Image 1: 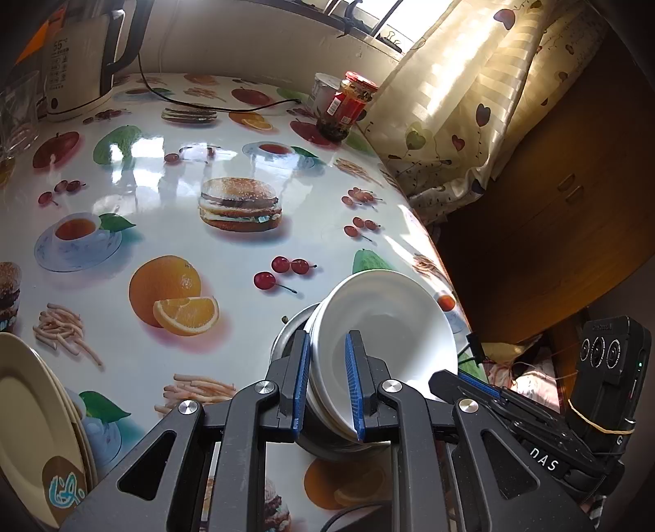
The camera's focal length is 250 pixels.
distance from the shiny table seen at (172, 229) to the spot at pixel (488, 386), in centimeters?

About 30.1 cm

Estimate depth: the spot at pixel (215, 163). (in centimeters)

About 26.6 cm

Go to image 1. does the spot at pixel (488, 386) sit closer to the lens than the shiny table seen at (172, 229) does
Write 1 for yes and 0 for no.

1

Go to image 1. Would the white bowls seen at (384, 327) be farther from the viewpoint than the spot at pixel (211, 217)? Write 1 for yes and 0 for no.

0

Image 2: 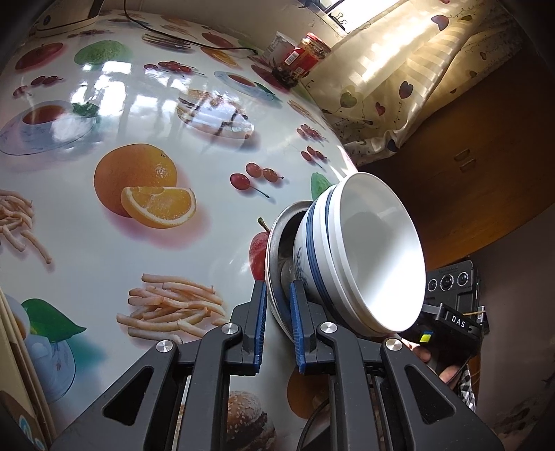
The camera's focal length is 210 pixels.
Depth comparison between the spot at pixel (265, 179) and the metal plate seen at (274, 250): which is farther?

The spot at pixel (265, 179)

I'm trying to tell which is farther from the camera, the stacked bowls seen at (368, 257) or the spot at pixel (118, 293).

The stacked bowls seen at (368, 257)

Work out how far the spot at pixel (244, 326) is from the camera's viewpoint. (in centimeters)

About 8.1 cm

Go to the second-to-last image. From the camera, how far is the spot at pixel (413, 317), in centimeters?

About 17.3 cm

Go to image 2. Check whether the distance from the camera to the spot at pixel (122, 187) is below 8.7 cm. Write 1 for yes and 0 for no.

0

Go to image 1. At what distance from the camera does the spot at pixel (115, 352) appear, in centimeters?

About 13.3 cm

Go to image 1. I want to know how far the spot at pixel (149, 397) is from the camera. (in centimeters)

About 13.3 cm

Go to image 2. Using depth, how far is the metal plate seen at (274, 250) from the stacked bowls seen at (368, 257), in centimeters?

About 8.4 cm

